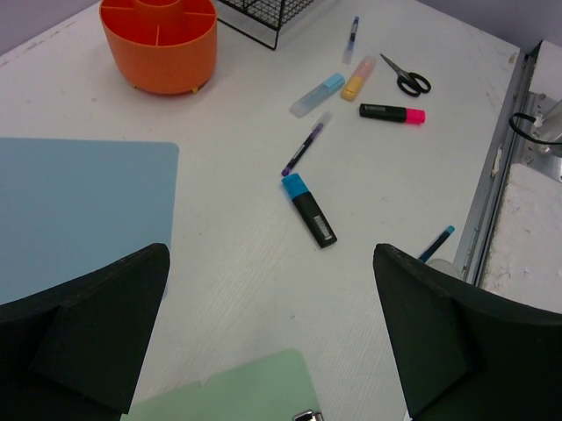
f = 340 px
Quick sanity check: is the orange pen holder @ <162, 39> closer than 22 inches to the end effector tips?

Yes

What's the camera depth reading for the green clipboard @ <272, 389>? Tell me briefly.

13.3 inches or so.

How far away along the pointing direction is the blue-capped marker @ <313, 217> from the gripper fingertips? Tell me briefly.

Around 7.3 inches to go.

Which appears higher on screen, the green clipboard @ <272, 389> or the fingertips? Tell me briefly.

In the 2D image, the fingertips appear higher than the green clipboard @ <272, 389>.

